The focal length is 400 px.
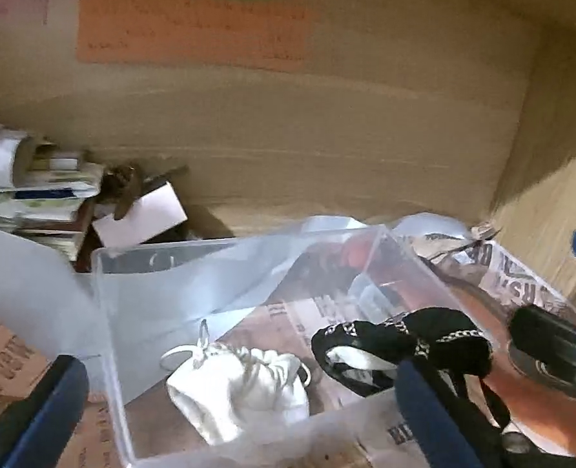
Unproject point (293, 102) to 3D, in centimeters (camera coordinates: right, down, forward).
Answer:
(0.7, -12.6, 36.6)

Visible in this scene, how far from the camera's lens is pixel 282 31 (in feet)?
1.067

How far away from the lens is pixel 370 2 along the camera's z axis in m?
0.330

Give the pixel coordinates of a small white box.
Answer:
(146, 221)

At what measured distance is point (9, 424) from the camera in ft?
0.206

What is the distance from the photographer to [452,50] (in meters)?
0.381

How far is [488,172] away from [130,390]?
492 mm

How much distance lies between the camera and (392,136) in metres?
0.418

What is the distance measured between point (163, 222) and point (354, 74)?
0.761ft

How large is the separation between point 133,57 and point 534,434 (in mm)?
470

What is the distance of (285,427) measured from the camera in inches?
6.91

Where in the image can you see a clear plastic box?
[139, 343]

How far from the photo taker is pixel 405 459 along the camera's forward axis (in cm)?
23.8

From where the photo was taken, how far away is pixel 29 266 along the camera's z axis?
0.221 m

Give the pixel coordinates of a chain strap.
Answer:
[404,346]

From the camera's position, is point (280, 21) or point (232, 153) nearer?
point (280, 21)

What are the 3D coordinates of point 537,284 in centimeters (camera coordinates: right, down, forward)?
(32.5, 6.1, 43.8)

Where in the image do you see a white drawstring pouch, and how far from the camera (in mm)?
[243,395], 213 mm

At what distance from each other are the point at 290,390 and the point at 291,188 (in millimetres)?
227

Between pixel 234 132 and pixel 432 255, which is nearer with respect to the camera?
pixel 234 132

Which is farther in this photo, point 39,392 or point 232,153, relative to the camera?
point 232,153
